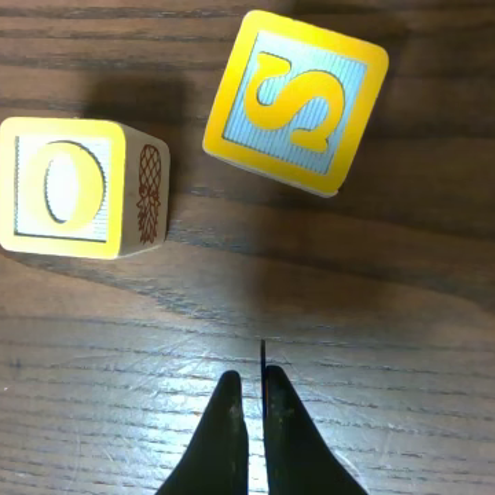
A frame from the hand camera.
What's the minimum gripper opening that fits around the block at pixel 299,88? Roughly is fine.
3 centimeters
